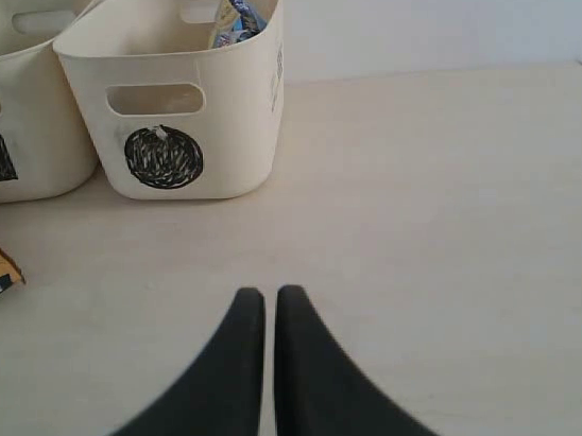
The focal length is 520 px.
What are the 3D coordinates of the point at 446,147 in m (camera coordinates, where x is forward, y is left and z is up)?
(0.517, -0.153, 0.069)

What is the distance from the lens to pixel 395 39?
642 millimetres

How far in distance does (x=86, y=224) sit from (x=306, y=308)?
407mm

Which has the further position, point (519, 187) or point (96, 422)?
point (519, 187)

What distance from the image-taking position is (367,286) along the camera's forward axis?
37.8 centimetres

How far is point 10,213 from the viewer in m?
0.489

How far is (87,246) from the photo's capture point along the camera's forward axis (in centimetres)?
44.1

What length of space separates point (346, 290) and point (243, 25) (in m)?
0.247

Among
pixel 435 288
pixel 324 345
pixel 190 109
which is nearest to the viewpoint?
pixel 324 345

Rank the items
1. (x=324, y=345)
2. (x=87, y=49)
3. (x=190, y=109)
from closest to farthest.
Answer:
(x=324, y=345)
(x=190, y=109)
(x=87, y=49)

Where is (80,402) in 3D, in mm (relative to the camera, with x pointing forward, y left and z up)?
(323, 127, -111)

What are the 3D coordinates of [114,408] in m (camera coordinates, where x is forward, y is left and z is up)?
(0.317, 0.105, -0.112)

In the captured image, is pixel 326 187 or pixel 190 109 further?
pixel 326 187

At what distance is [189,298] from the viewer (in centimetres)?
38.3

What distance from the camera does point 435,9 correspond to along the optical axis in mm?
619

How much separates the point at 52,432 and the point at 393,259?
24.9 centimetres

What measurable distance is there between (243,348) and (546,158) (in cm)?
47.2

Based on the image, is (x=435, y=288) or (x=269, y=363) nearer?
(x=269, y=363)

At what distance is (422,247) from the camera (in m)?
0.406

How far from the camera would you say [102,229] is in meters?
0.458

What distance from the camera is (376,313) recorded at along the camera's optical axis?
35.8 cm

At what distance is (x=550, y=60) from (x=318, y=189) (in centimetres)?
39.0

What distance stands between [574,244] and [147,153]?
1.119 ft
